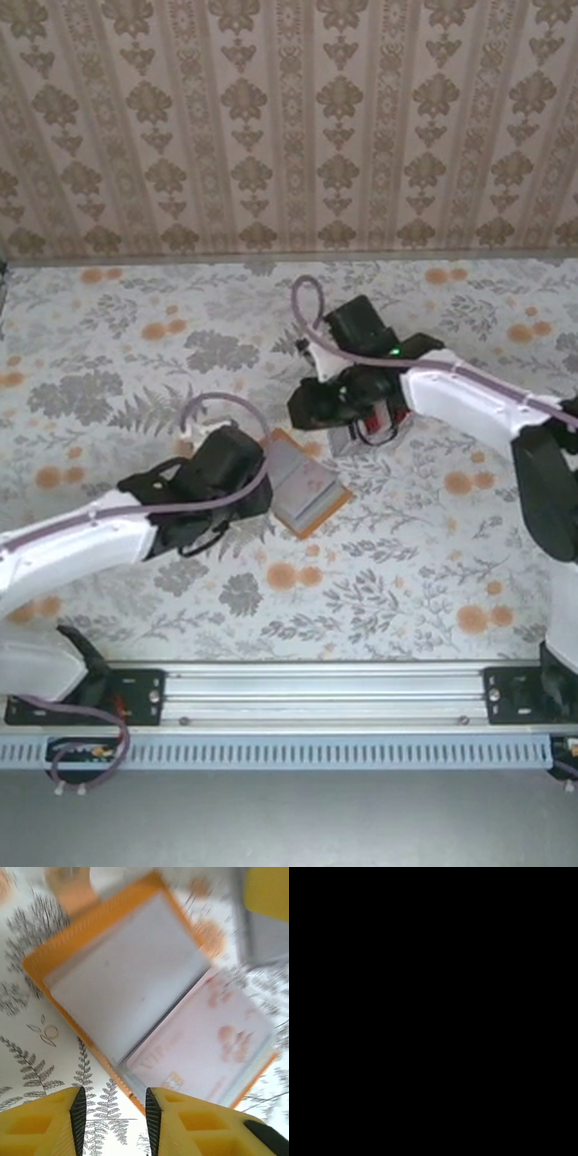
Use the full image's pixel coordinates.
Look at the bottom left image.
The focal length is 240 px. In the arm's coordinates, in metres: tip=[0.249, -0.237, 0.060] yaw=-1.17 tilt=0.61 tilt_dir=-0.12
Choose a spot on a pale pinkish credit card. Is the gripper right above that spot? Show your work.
Pale pinkish credit card: at (207, 1048)
Spot straight below the gripper: (89, 1075)
Error right in the image ≈ 0.065 m
Error up in the image ≈ 0.016 m
Image right, in the arm's axes = (cos(yaw), sin(yaw)) = (cos(-1.17), sin(-1.17)) = (0.390, -0.921)
Image up, in the arm's axes = (-sin(yaw), cos(yaw)) = (0.921, 0.390)
Move = error right * image right + error up * image up = 0.065 * (0.390, -0.921) + 0.016 * (0.921, 0.390) = (0.040, -0.054) m
Target = tip + move = (0.249, -0.237) + (0.040, -0.054) = (0.289, -0.291) m
Length of the move = sqrt(0.040^2 + (-0.054)^2) = 0.067 m
Lined up (within 0.02 m)? 0.067 >= 0.02, so no
